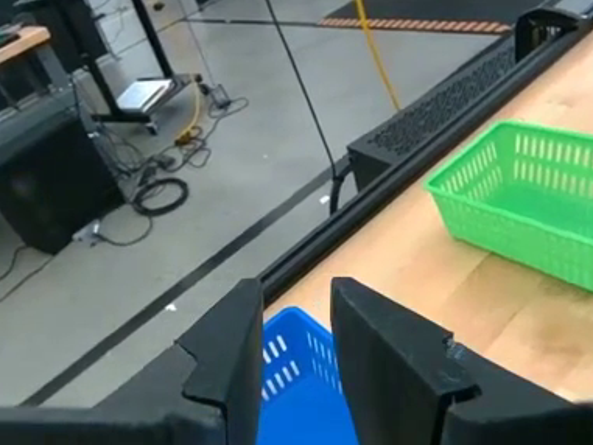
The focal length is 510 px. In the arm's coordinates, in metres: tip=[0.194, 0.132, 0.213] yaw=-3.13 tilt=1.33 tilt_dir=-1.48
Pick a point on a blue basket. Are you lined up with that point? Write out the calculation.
Blue basket: pixel (293, 402)
Going straight down, the gripper lands: below the image
Error right in the image ≈ -0.044 m
Error up in the image ≈ 0.138 m
Image right, in the arm's axes = (cos(yaw), sin(yaw)) = (cos(-3.13), sin(-3.13)) = (-1.000, -0.012)
Image up, in the arm's axes = (-sin(yaw), cos(yaw)) = (0.012, -1.000)
Move = error right × image right + error up × image up = -0.044 × (-1.000, -0.012) + 0.138 × (0.012, -1.000) = (0.046, -0.137) m
Target = tip + move = (0.194, 0.132) + (0.046, -0.137) = (0.240, -0.005) m
Distance to move = √(0.046² + (-0.137)²) = 0.145 m
Lined up (within 0.02 m)? 0.145 ≥ 0.02, so no
